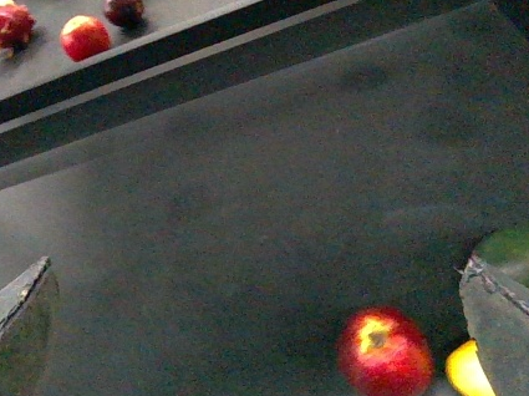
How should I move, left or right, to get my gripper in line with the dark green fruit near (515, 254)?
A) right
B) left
A)
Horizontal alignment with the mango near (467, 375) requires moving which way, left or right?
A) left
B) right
B)
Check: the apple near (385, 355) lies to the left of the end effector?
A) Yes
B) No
B)
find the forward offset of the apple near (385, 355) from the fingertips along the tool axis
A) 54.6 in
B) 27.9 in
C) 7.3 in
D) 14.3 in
C)
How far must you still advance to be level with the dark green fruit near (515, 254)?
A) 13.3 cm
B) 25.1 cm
B)
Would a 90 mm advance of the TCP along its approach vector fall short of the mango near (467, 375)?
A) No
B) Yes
B)
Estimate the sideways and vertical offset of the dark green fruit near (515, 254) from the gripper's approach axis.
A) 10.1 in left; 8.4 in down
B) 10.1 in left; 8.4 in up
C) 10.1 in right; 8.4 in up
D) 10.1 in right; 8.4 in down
D)
